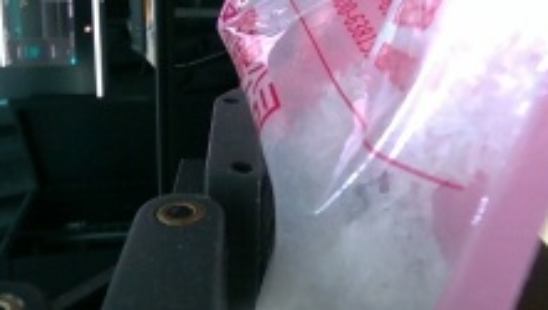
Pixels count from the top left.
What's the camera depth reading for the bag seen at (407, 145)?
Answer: ~7 cm
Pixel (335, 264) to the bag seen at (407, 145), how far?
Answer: ~2 cm
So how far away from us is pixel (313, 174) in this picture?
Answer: ~8 cm
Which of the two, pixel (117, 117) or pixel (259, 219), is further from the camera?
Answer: pixel (117, 117)
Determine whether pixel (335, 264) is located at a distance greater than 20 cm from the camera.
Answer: no
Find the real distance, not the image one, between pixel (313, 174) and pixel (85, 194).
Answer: ~205 cm
